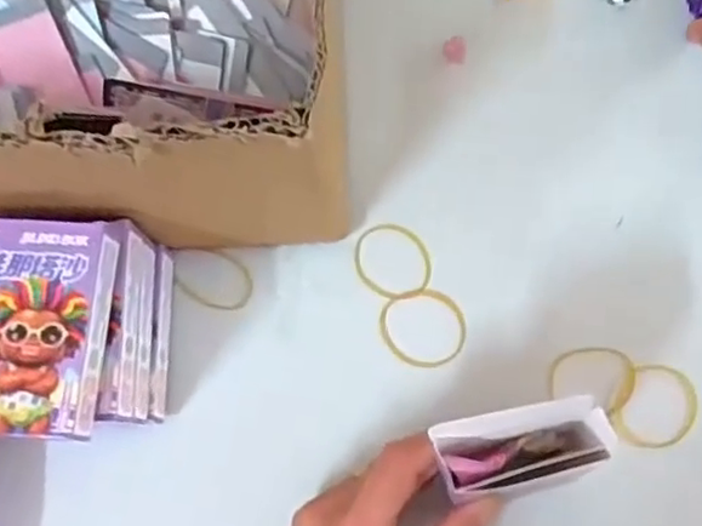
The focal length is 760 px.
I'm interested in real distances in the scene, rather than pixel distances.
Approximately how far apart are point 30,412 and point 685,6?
40.6cm

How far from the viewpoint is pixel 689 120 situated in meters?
0.426

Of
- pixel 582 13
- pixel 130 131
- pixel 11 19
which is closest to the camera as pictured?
pixel 130 131

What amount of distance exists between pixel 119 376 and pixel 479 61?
266 mm

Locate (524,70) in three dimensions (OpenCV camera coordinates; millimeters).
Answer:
(102, -114, 445)

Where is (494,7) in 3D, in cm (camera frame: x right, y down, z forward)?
(8.5, -15.2, 44.8)

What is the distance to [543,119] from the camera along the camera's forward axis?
1.443 feet

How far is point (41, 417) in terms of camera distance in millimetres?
312

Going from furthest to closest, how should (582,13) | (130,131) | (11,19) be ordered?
1. (582,13)
2. (11,19)
3. (130,131)

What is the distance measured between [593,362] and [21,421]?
0.901ft

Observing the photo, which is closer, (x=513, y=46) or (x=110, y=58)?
(x=110, y=58)

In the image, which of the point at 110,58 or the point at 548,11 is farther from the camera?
the point at 548,11

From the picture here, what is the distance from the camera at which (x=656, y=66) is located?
0.435 metres

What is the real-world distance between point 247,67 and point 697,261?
0.261m

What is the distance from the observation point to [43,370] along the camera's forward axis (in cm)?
31.8

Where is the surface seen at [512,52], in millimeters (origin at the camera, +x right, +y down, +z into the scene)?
(96, -125, 446)

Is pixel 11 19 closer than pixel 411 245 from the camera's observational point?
Yes

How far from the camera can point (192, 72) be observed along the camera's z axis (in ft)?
1.227

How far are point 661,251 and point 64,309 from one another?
0.306 metres

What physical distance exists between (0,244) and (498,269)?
0.251 metres

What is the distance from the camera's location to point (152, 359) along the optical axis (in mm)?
385

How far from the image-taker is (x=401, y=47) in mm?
439

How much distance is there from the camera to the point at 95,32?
366 mm
